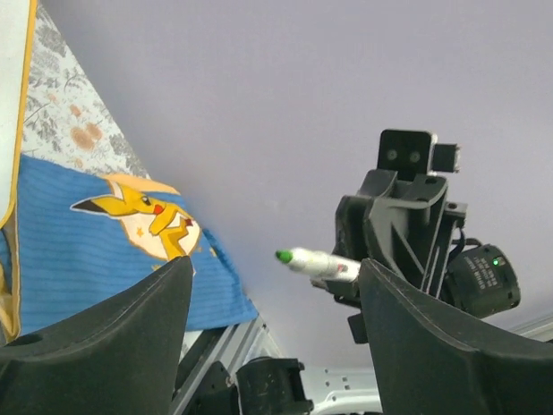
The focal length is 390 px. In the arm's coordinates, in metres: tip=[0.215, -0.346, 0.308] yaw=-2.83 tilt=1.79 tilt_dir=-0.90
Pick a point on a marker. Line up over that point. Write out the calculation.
Marker: pixel (308, 258)
Where the gripper would land: left of the picture
Gap right in the picture ≈ -0.005 m, after correcting for the viewing angle (in raw pixels, the point is right of the landing spot)
Gap up in the picture ≈ -0.015 m
Picture right, in the arm's axes = (cos(yaw), sin(yaw)) = (cos(-2.83), sin(-2.83)) = (-0.952, -0.307)
Picture up, in the arm's axes = (-sin(yaw), cos(yaw)) = (0.307, -0.952)
Move = gap right · picture right + gap up · picture up = -0.005 · (-0.952, -0.307) + (-0.015) · (0.307, -0.952) = (0.000, 0.016) m
New position = tip + move = (0.215, -0.346) + (0.000, 0.016) = (0.215, -0.330) m
Distance to move = √(0.000² + 0.016²) = 0.016 m
Lined up to begin with (within 0.02 m)? 0.016 < 0.02, so yes
